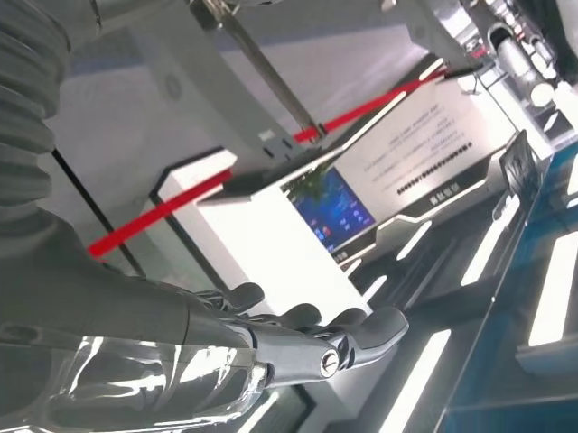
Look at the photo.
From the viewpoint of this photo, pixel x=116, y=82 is 7 ft away.
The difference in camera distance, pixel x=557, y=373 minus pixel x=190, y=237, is -5 ft.
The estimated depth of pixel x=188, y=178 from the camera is 11 ft.
